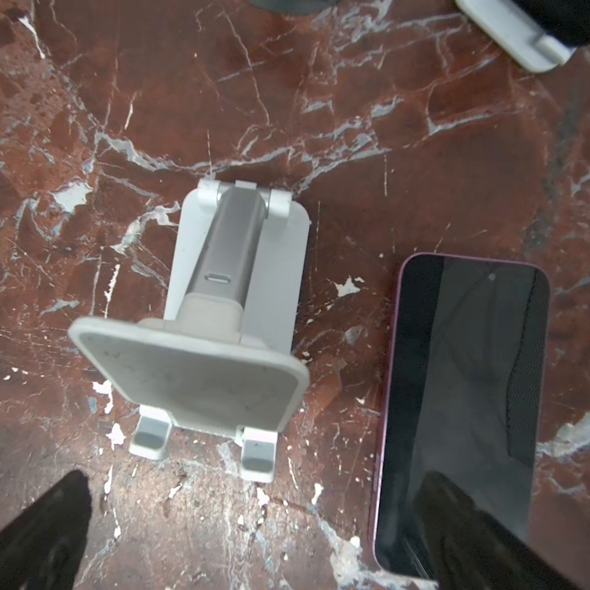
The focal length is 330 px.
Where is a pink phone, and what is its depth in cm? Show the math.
Location: (464, 408)
Edge pixels: (384, 412), (537, 426)
Size in pixels = sqrt((537 - 384)**2 + (426 - 412)**2) = 154 px
Physical size ~ 7.3 cm
Depth = focal length * physical size / size in pixels = 330 * 7.3 / 154 = 15.6 cm
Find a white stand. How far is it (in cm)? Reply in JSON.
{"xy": [198, 368], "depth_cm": 9.1}
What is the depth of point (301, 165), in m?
0.179
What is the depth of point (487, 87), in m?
0.175
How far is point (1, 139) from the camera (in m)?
0.189
